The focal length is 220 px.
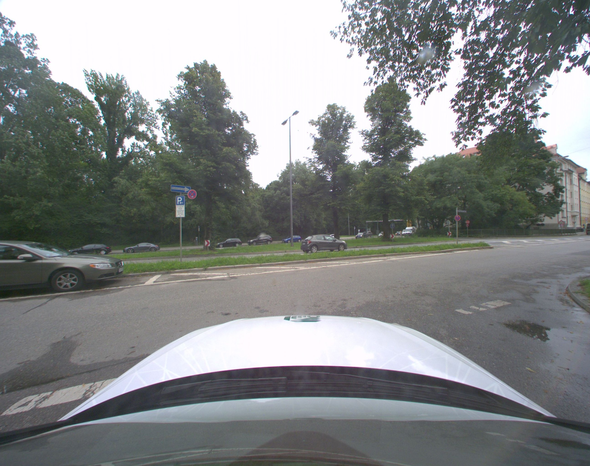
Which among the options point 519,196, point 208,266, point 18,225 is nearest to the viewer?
point 208,266

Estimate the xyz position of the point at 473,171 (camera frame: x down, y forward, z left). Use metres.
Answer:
(-2.21, 8.23, -6.50)

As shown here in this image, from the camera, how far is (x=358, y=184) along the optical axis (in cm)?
3162

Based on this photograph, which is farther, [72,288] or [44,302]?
[72,288]

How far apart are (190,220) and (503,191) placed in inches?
2171

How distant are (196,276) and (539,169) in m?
64.0

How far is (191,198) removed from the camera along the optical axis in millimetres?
9835

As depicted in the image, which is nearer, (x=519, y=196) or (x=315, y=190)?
(x=315, y=190)

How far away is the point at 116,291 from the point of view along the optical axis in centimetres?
605

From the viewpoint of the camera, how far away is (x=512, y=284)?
241 inches

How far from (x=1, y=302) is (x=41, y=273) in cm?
97

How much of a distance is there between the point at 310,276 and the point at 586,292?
21.1ft

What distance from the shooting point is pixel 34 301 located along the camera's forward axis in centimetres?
537

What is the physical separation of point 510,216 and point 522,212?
7144 mm

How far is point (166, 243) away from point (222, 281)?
1600 inches

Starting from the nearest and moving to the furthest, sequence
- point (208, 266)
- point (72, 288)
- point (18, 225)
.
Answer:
point (72, 288) < point (208, 266) < point (18, 225)

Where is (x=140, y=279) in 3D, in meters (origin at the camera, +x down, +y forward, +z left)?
(1.63, 7.59, 5.47)

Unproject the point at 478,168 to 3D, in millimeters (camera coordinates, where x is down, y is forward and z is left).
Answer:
(-2282, 8007, -6510)

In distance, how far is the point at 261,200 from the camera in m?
50.9

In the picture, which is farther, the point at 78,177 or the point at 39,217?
the point at 78,177

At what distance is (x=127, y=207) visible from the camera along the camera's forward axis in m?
38.3

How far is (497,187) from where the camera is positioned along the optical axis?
37177 millimetres

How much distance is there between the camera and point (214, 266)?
9.67 m
